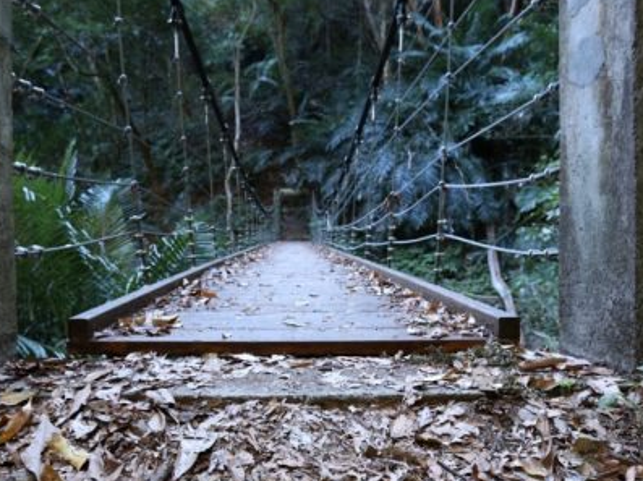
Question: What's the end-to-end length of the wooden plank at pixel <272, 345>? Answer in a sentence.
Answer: The span of the wooden plank at pixel <272, 345> along its longest direction is 1.03 meters.

